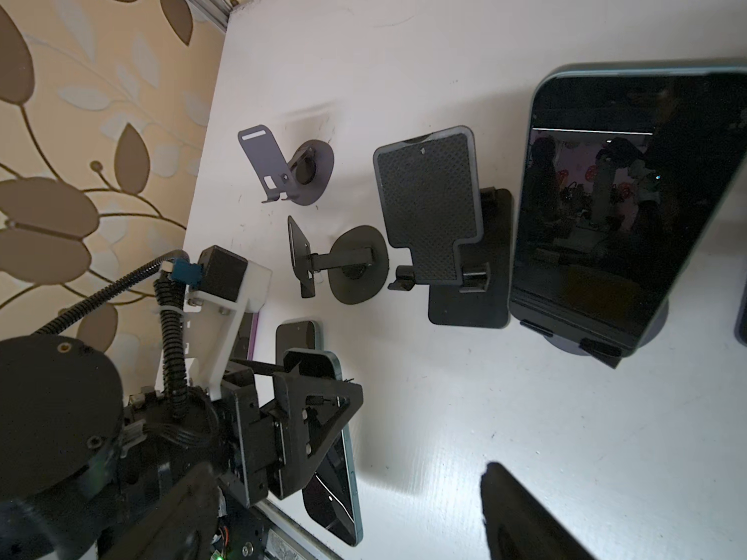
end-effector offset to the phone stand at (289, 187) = left: 2.7 inches, up: 0.3 inches, forward: 14.0 inches
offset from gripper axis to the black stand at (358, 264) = right: 0.6 inches, down: 2.0 inches
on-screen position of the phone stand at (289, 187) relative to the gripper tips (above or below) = above
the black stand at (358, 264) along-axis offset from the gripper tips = 10.6 inches
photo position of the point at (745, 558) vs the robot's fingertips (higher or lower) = lower
